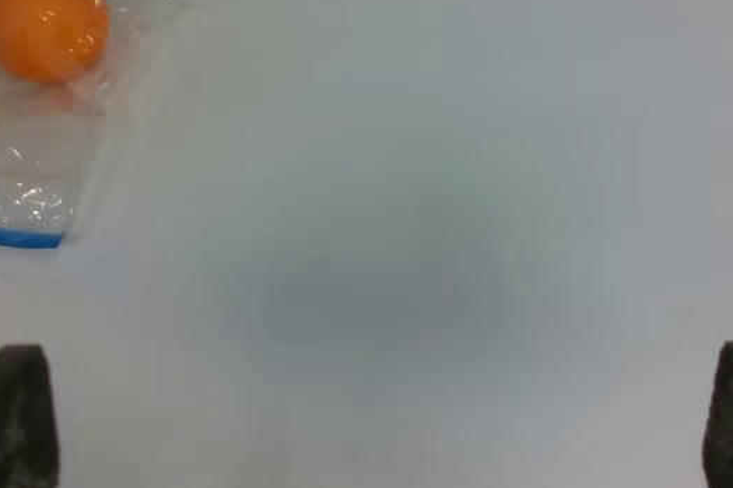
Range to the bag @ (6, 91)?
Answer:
0.503 meters.
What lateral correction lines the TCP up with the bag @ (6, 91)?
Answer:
0.195 meters left.
